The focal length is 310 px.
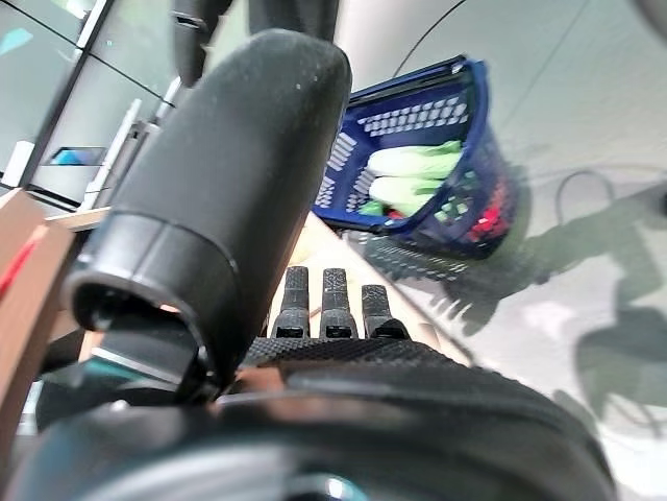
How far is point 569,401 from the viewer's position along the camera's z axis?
0.515m

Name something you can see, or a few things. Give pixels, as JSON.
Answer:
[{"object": "basket", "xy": [417, 125]}, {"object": "cabbage", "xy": [412, 171]}]
